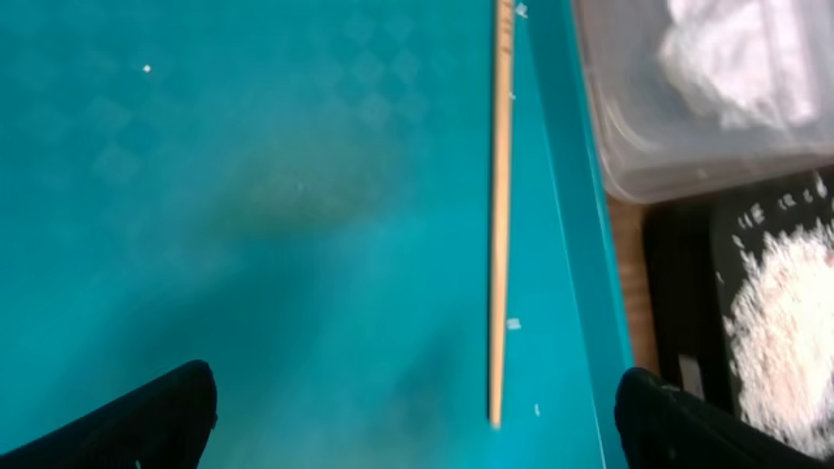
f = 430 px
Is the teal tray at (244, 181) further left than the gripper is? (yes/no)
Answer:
yes
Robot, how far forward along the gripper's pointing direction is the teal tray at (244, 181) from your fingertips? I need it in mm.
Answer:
About 82 mm along the axis.
